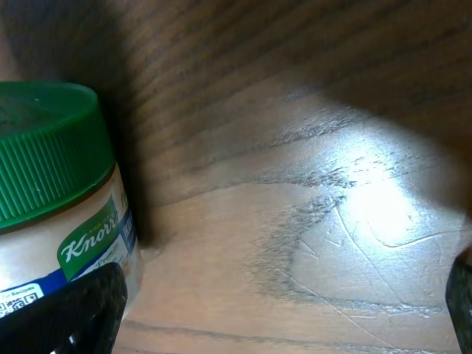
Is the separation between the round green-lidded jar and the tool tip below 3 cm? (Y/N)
N
